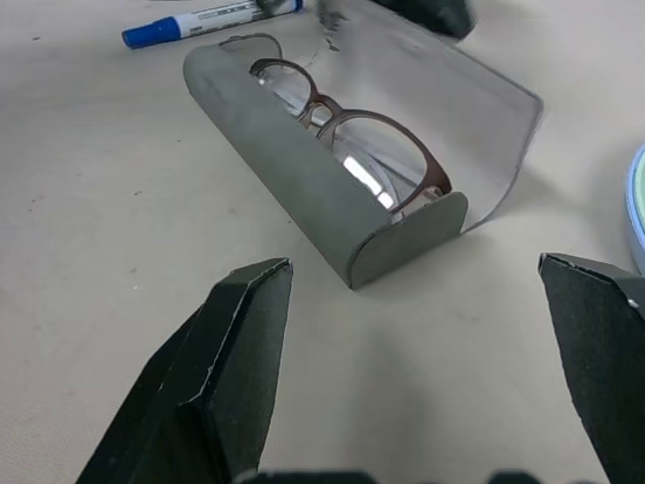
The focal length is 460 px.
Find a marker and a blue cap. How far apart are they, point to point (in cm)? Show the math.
Marker: pixel (189, 25), depth ≈ 27.5 cm
Blue cap: pixel (164, 30), depth ≈ 26.7 cm
Offset across the image ≈ 1.4 cm
Depth offset = 27.5 − 26.7 = 0.8 cm
Distance = √(offset across the image² + depth offset²) = √(1.4² + 0.8²) = 1.6 cm
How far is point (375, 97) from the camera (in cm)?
24.1
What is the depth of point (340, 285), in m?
0.163
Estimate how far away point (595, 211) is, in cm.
19.8
